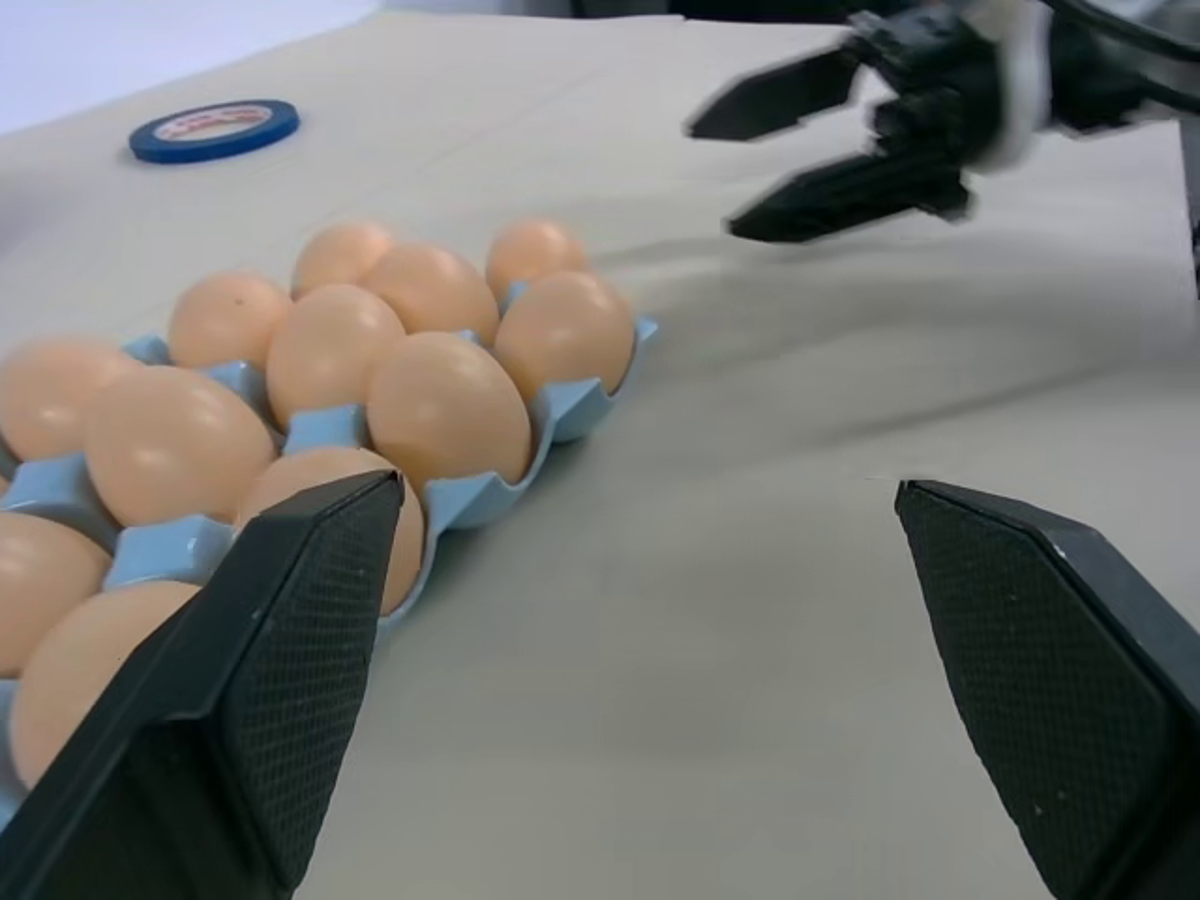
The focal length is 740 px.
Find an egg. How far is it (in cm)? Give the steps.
Position in the image: (447, 417)
Endpoints: (367, 417), (522, 401)
Apparent size = sqrt((522 - 367)^2 + (417 - 401)^2) = 156 px
Real size: about 4.0 cm
Depth = focal length * real size / apparent size = 740 * 4.0 / 156 = 19.0 cm
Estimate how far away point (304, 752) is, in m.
0.07
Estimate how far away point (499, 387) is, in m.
0.19
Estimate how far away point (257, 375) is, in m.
0.22
